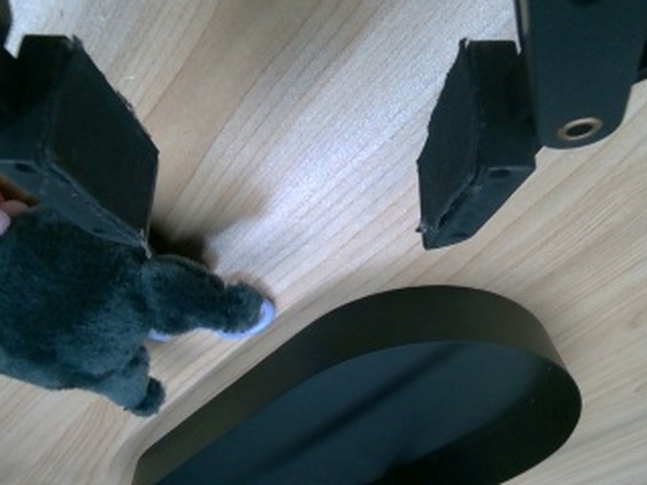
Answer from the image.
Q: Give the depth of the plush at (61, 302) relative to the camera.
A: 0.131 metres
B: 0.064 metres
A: A
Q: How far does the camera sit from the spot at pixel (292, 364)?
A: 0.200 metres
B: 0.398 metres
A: A
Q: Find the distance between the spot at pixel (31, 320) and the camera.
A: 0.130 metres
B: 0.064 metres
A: A
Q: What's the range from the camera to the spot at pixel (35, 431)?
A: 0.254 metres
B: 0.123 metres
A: A
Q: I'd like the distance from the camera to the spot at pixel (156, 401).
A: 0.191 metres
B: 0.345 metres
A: A
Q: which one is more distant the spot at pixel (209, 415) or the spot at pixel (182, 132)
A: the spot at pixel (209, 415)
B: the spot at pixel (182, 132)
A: A
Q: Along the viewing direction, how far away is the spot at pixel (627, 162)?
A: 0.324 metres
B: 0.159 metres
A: B
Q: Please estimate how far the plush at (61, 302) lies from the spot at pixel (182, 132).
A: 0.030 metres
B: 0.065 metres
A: B
